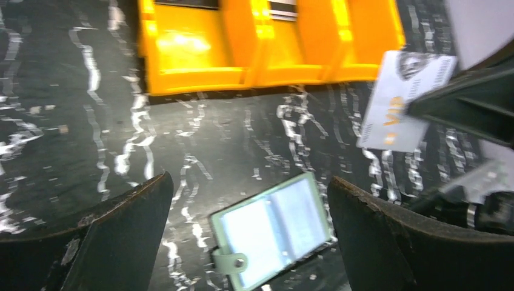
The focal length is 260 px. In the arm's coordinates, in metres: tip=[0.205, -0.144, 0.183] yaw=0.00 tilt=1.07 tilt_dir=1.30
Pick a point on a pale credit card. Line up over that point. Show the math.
Pale credit card: at (414, 72)
Spot straight below the gripper: (182, 180)
Error right in the picture: about 0.139 m
Error up in the picture: about 0.085 m
Picture right, in the arm's axes = (cos(yaw), sin(yaw)) = (cos(0.00), sin(0.00)) = (1.000, 0.000)
Picture up, in the arm's axes = (-sin(yaw), cos(yaw)) = (0.000, 1.000)
Move = error right * picture right + error up * picture up = 0.139 * (1.000, 0.000) + 0.085 * (0.000, 1.000) = (0.139, 0.085) m
Goal = tip + move = (0.205, -0.144) + (0.139, 0.085) = (0.344, -0.059) m
Length of the move = sqrt(0.139^2 + 0.085^2) = 0.163 m
Already lined up (within 0.02 m)? 0.163 >= 0.02, so no
